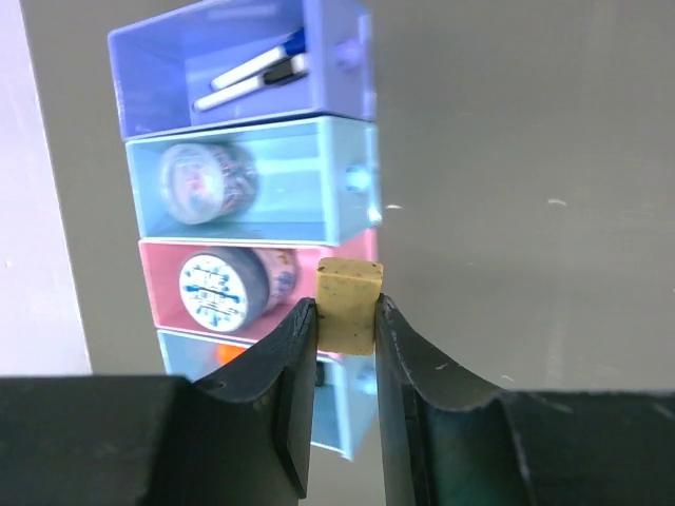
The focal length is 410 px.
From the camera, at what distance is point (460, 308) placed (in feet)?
0.98

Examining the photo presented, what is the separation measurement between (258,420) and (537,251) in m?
0.26

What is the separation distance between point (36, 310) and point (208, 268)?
0.31m

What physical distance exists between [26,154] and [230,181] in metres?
0.29

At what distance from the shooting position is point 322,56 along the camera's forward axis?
8.77 inches

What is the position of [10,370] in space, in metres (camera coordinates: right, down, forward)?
(-0.361, 0.127, 0.442)

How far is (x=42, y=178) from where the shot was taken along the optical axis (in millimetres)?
455

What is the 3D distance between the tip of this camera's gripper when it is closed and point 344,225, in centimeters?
11.3

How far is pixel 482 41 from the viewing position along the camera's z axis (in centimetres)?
25.2

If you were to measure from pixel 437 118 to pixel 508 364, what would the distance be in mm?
179

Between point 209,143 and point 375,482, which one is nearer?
point 209,143

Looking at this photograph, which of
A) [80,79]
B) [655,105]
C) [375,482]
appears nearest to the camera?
[655,105]

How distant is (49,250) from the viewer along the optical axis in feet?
1.53

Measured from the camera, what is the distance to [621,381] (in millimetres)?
265

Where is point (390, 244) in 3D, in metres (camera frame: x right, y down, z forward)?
(0.036, -0.007, 0.310)

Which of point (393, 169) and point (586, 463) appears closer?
point (586, 463)

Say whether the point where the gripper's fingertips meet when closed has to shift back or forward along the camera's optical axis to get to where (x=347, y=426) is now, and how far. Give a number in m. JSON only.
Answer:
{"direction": "forward", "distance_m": 0.126}

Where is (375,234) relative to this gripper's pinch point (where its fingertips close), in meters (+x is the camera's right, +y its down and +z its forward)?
(0.024, -0.034, 0.164)

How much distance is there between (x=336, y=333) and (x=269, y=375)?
0.06 metres

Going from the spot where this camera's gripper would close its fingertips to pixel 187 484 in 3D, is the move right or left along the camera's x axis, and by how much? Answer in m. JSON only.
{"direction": "left", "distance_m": 0.016}

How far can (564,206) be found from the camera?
0.26 metres

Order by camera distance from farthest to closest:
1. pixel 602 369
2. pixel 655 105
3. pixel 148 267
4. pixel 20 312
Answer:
pixel 20 312, pixel 148 267, pixel 602 369, pixel 655 105

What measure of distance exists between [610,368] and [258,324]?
0.24 metres

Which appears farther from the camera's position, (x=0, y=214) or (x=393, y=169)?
(x=0, y=214)

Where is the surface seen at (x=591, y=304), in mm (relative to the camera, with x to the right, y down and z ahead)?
(159, 32, 262)

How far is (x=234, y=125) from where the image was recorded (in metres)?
0.27

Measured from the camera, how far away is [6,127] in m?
0.42
